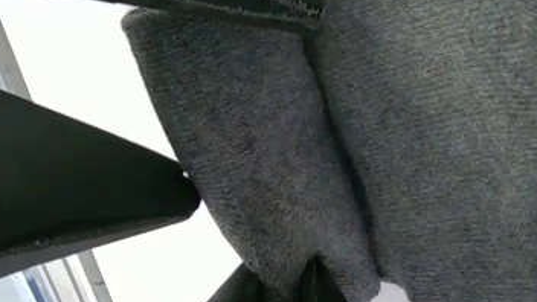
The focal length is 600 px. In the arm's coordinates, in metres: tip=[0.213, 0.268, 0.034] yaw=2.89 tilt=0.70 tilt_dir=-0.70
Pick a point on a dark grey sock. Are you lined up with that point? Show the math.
Dark grey sock: pixel (491, 138)
Spot straight below the gripper: (316, 242)
Gap right in the picture ≈ 0.040 m
Gap up in the picture ≈ 0.044 m
Picture right, in the arm's axes = (cos(yaw), sin(yaw)) = (cos(2.89), sin(2.89)) = (-0.969, 0.249)
Picture up, in the arm's axes = (-sin(yaw), cos(yaw)) = (-0.249, -0.969)
Move = gap right × picture right + gap up × picture up = 0.040 × (-0.969, 0.249) + 0.044 × (-0.249, -0.969) = (-0.050, -0.033) m
New position = tip + move = (0.213, 0.268) + (-0.050, -0.033) = (0.163, 0.235) m
Distance to move = √((-0.050)² + (-0.033)²) = 0.060 m
Lined up (within 0.02 m)? 0.060 ≥ 0.02, so no
